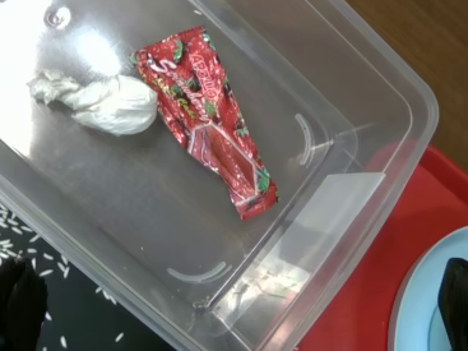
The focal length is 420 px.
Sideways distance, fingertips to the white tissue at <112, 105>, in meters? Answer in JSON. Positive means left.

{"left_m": 0.077}

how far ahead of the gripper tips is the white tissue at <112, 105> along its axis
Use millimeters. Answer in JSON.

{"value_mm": 156}

